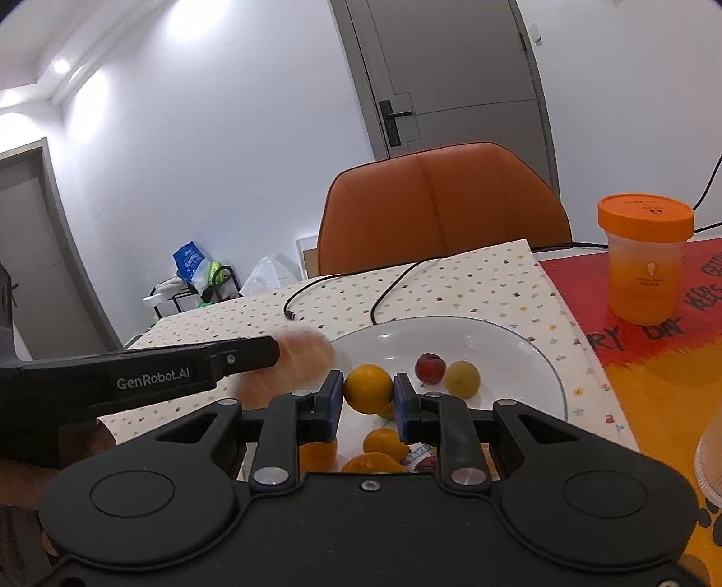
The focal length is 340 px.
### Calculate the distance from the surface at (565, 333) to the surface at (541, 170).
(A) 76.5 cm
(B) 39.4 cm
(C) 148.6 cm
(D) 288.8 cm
(C) 148.6 cm

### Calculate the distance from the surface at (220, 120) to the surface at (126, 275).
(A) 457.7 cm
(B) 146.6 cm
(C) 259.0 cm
(B) 146.6 cm

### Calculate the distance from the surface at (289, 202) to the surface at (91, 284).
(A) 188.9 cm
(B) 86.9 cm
(A) 188.9 cm

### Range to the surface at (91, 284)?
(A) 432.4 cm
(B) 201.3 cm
(B) 201.3 cm

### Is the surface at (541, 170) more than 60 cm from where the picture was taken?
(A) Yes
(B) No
(A) Yes

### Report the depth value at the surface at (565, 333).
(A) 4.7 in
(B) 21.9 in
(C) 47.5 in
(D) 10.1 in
(D) 10.1 in

